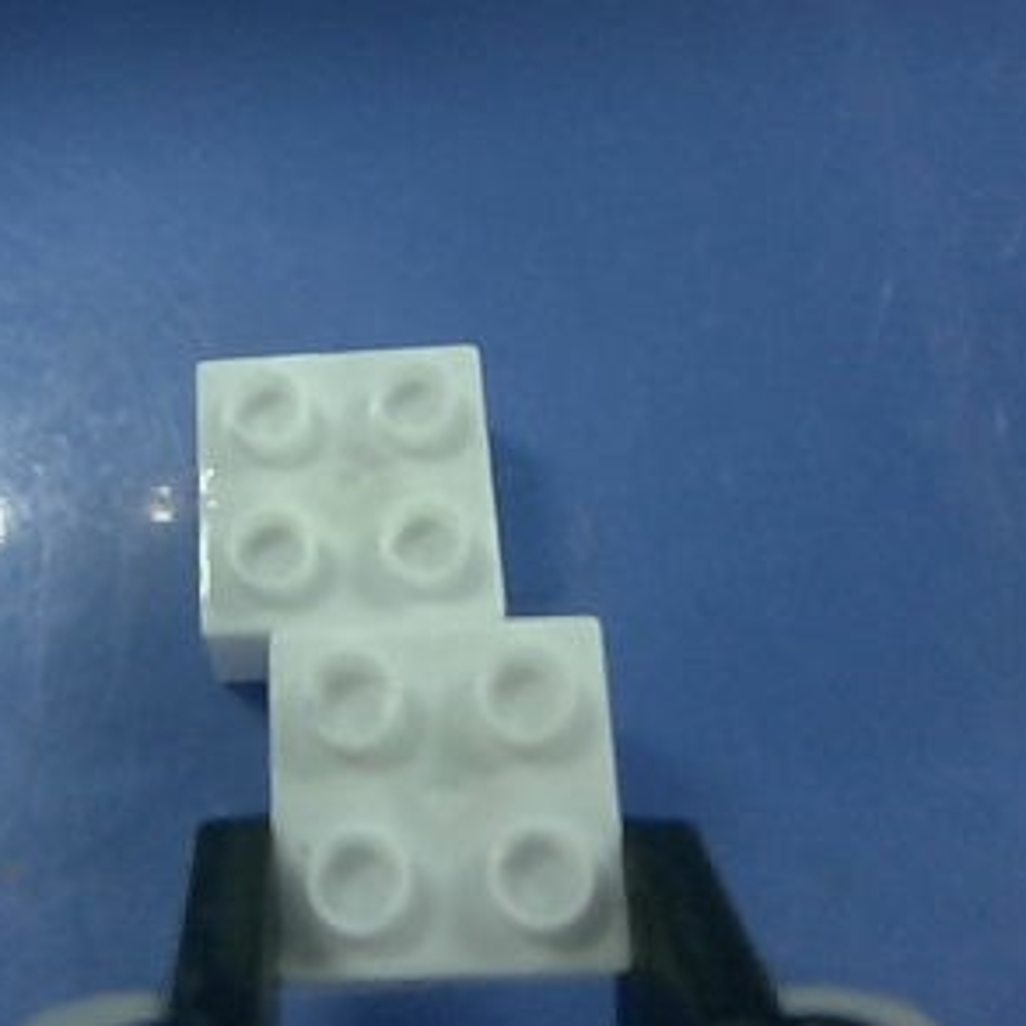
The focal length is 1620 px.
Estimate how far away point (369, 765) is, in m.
0.149
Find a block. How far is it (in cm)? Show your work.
Position in the image: (446, 817)
Opposite edges: (439, 625), (455, 975)
Size in pixels = sqrt((455 - 439)^2 + (975 - 625)^2) = 350 px
Real size: about 3.1 cm
Depth = focal length * real size / size in pixels = 1620 * 3.1 / 350 = 14.3 cm
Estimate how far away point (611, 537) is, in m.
0.193
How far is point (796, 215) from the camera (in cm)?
21.2
